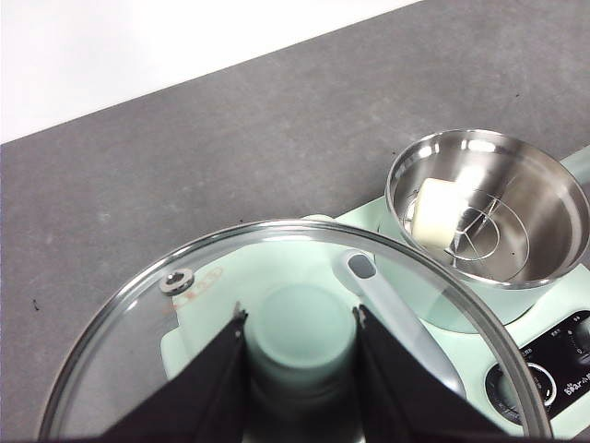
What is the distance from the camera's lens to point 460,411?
0.236 ft

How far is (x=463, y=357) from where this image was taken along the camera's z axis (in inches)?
13.68

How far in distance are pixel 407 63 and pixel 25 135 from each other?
1.895 feet

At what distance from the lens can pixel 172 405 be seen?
0.07m

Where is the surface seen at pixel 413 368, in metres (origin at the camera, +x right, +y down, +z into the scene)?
(0.023, 0.030, 0.085)

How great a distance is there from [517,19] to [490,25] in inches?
2.09

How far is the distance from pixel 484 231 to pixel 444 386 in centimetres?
36.3

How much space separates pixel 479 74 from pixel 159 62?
0.48 meters

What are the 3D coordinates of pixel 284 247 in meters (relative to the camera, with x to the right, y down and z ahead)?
(-0.007, 0.011, 0.173)

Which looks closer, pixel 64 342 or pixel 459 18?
pixel 64 342

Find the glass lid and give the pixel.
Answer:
(277, 341)

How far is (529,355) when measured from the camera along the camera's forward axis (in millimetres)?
346

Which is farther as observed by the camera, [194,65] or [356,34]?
[356,34]

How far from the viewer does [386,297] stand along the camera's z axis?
170 mm

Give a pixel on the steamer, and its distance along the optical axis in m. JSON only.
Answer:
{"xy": [489, 217], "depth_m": 0.406}

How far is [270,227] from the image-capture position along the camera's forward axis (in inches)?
7.02

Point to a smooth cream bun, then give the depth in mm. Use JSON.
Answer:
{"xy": [439, 209], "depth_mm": 362}

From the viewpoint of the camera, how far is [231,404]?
0.09 metres

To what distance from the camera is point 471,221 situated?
0.41 meters

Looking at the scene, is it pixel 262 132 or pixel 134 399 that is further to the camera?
pixel 262 132
